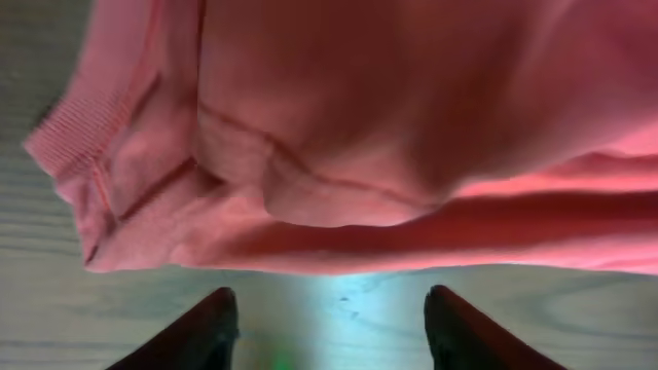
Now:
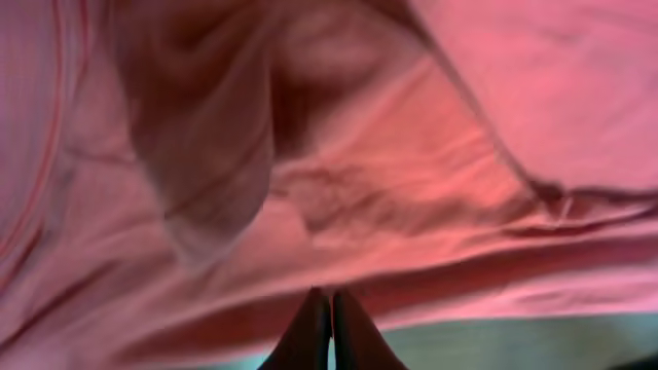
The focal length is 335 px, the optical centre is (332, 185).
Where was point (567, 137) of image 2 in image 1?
out of view
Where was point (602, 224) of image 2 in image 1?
out of view
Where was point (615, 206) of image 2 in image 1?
out of view
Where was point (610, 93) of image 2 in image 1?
out of view
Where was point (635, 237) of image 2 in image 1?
out of view
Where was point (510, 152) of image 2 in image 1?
out of view
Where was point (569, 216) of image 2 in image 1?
out of view
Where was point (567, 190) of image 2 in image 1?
out of view
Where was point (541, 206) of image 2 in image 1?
out of view
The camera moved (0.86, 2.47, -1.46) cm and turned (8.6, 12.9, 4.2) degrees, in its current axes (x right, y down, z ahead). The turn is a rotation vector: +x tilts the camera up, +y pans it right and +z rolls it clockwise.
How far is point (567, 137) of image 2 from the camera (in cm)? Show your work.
In image 1: out of view, so can't triangulate
Depth by eye: about 18.3 cm
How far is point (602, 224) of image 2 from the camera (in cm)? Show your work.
In image 1: out of view, so can't triangulate
Depth by eye: about 22.9 cm
